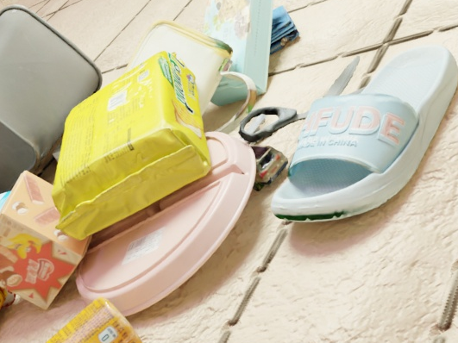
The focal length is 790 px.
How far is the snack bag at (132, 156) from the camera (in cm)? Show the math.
Edge pixels: (51, 193), (201, 113)
True size ≈ 18.0 cm
Size in pixels = √((201 − 51)² + (193 − 113)²) = 170 px
Distance = focal length × true size / size in pixels = 790 × 18.0 / 170 = 83.6 cm
